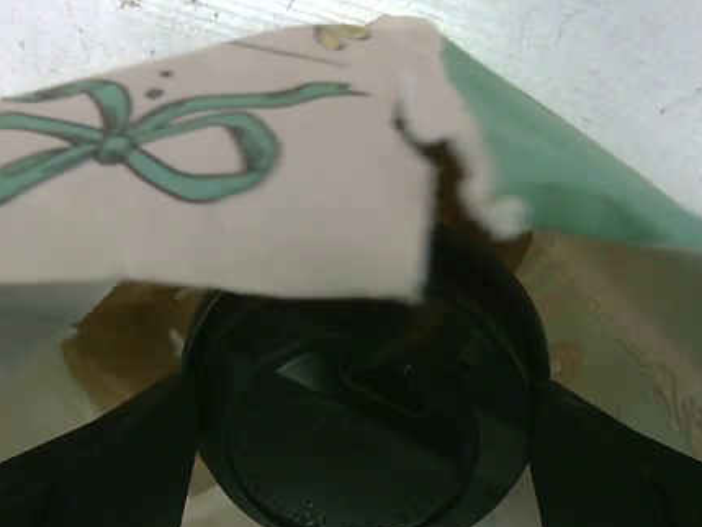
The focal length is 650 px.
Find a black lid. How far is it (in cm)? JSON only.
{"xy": [365, 426], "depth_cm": 14.4}
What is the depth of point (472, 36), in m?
0.279
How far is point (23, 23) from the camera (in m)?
0.284
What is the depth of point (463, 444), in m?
0.145
